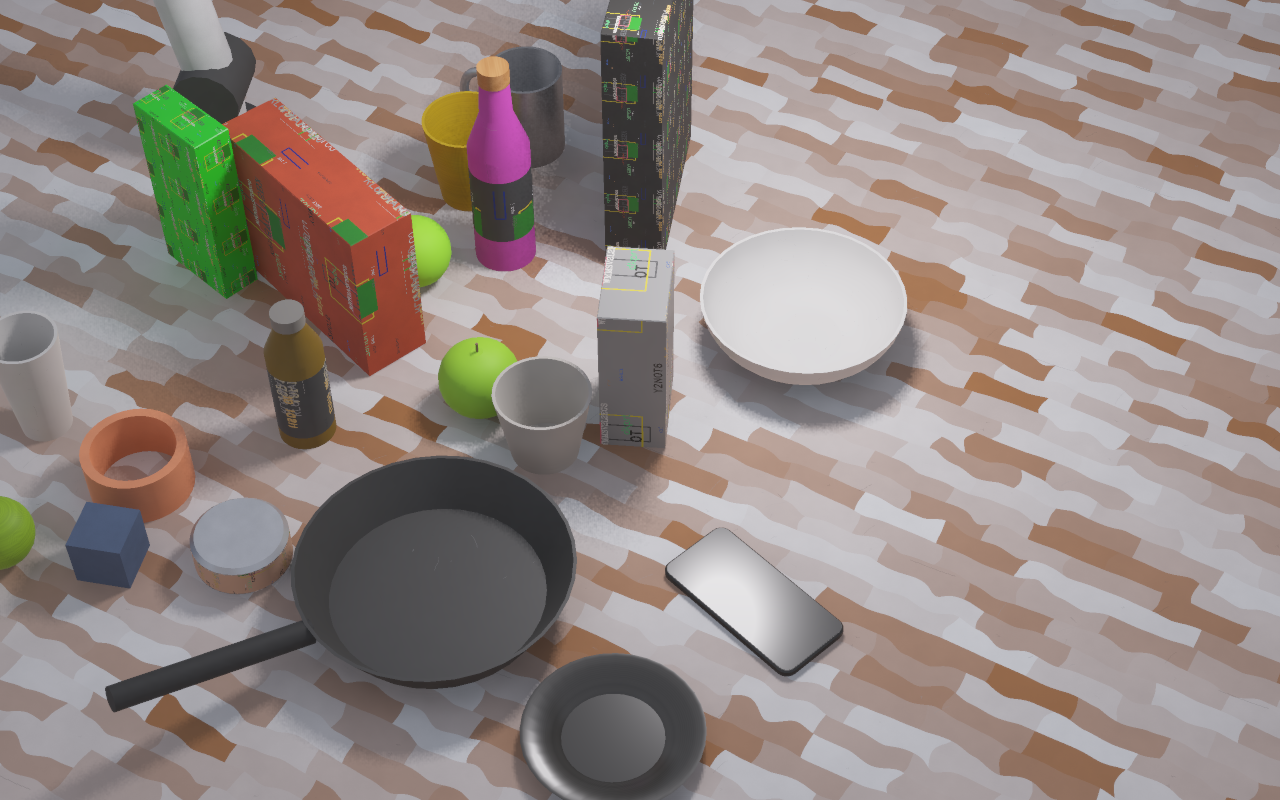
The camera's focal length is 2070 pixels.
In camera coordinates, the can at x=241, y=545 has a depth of 1.76 m.
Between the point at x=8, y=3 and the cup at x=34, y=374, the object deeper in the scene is the point at x=8, y=3.
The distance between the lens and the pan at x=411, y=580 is 1.78 m.
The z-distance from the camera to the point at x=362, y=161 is 2.15 m.
